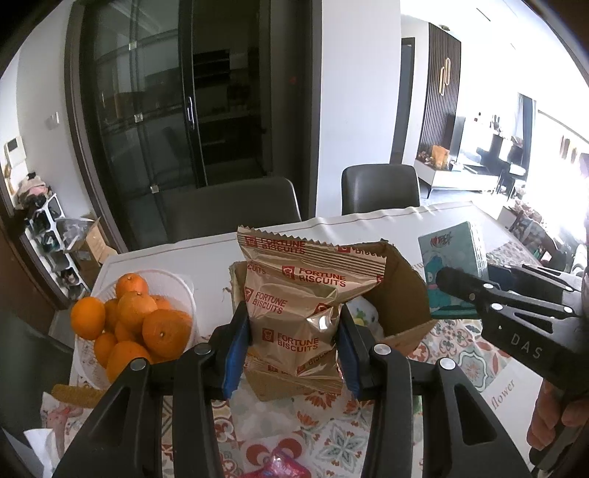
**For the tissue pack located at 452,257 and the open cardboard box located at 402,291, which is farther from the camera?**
open cardboard box

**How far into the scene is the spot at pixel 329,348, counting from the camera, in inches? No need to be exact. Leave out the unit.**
4

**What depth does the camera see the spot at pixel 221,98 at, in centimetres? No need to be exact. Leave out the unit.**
251

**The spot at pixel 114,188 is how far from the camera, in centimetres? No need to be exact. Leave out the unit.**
117

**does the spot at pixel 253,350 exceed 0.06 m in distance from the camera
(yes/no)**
Yes

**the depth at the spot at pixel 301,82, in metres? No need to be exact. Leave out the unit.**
1.17

